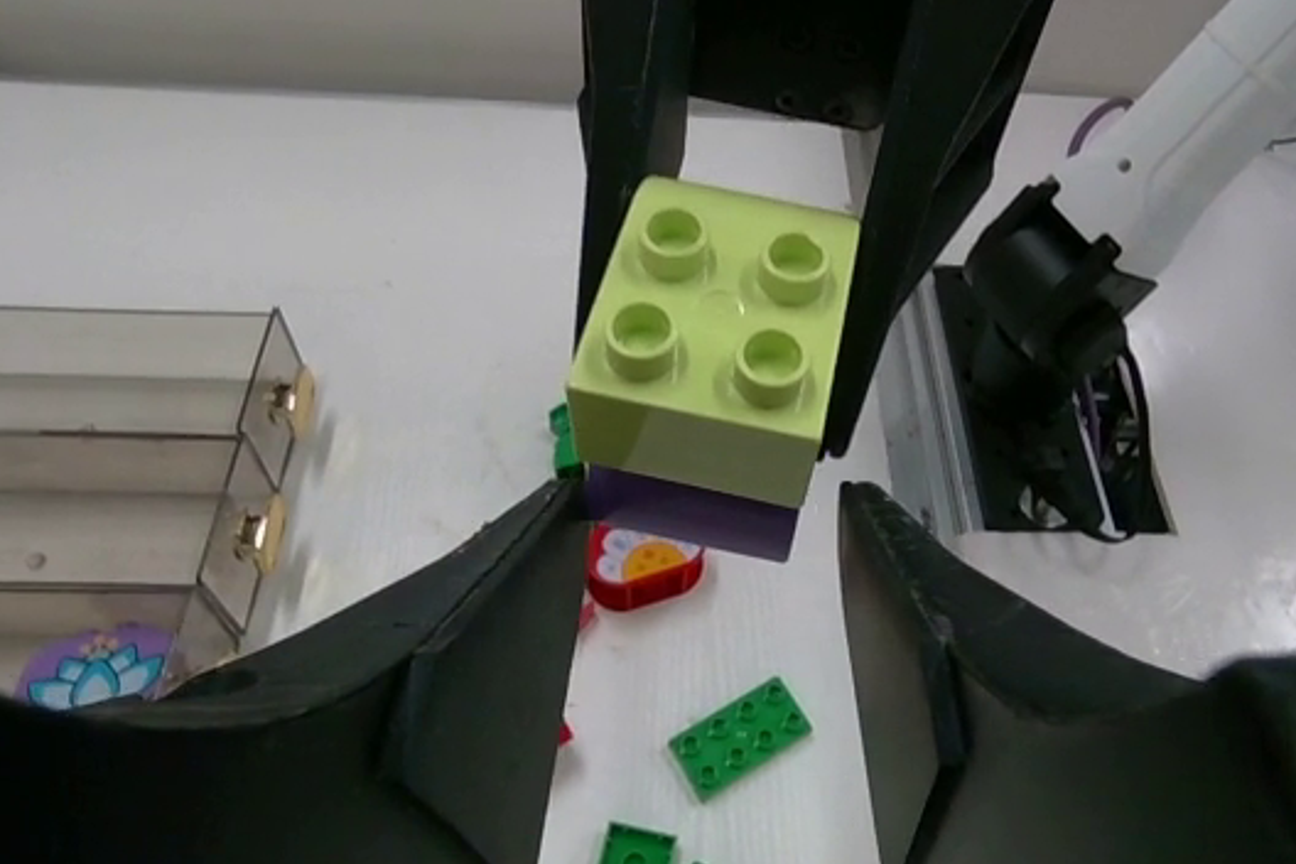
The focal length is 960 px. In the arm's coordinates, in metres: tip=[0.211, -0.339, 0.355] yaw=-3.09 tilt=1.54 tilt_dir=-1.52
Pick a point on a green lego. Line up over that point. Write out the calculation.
Green lego: pixel (700, 376)
Where the gripper would land: (705, 501)
Error right in the picture ≈ -0.002 m
Error up in the picture ≈ -0.004 m
Picture right, in the arm's axes = (cos(yaw), sin(yaw)) = (cos(-3.09), sin(-3.09)) = (-0.999, -0.052)
Picture up, in the arm's axes = (-sin(yaw), cos(yaw)) = (0.052, -0.999)
Move = error right * picture right + error up * picture up = -0.002 * (-0.999, -0.052) + (-0.004) * (0.052, -0.999) = (0.002, 0.004) m
Goal = tip + move = (0.211, -0.339) + (0.002, 0.004) = (0.213, -0.335) m
Distance to move = sqrt(0.002^2 + 0.004^2) = 0.004 m
Lined up before the move (within 0.02 m)? 0.004 < 0.02, so yes
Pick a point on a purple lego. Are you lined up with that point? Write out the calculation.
Purple lego: pixel (624, 499)
Where the gripper would land: (705, 501)
Error right in the picture ≈ -0.012 m
Error up in the picture ≈ -0.005 m
Picture right, in the arm's axes = (cos(yaw), sin(yaw)) = (cos(-3.09), sin(-3.09)) = (-0.999, -0.052)
Picture up, in the arm's axes = (-sin(yaw), cos(yaw)) = (0.052, -0.999)
Move = error right * picture right + error up * picture up = -0.012 * (-0.999, -0.052) + (-0.005) * (0.052, -0.999) = (0.012, 0.006) m
Goal = tip + move = (0.211, -0.339) + (0.012, 0.006) = (0.223, -0.333) m
Distance to move = sqrt(0.012^2 + 0.006^2) = 0.013 m
Lined up (within 0.02 m)? 0.013 < 0.02, so yes
